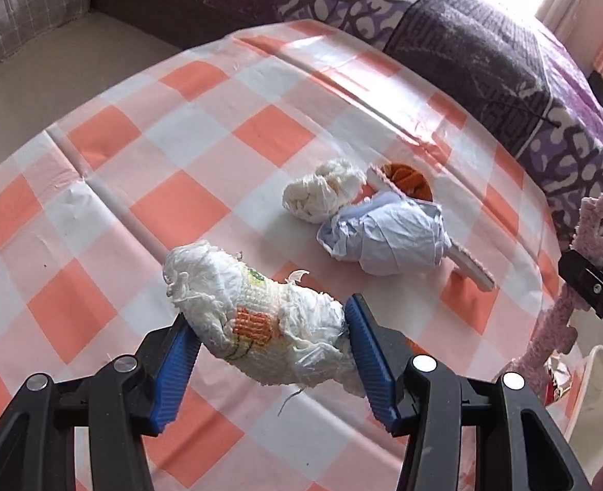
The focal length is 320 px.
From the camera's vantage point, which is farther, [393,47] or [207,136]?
[393,47]

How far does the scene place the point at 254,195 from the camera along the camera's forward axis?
0.794ft

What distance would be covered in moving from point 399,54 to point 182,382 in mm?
500

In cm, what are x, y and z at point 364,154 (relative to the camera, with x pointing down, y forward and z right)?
(-8.4, 28.7, 6.1)

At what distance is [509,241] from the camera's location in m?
0.278

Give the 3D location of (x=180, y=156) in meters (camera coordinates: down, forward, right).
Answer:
(-0.074, 0.242, -0.100)

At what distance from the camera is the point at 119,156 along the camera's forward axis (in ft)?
0.748

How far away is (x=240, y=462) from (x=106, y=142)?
271mm

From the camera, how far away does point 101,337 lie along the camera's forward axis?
170mm

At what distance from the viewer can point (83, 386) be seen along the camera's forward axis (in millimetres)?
63

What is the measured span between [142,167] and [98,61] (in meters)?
0.747

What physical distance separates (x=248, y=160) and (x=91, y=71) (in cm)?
74.5

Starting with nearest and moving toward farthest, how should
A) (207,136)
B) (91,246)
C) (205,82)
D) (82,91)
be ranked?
(91,246)
(207,136)
(205,82)
(82,91)

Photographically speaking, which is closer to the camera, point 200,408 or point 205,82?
point 200,408

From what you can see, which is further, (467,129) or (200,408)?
(467,129)

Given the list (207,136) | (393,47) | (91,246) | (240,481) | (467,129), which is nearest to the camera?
(240,481)

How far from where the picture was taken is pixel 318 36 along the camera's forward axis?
37.8 cm

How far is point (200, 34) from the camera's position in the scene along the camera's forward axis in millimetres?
605

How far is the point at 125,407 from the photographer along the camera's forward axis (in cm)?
5.7

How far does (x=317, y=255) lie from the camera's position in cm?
23.4

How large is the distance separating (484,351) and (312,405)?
0.513 ft

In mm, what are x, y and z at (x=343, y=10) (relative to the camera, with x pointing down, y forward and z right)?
(-373, 404, 77)

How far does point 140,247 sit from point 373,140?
0.229 metres
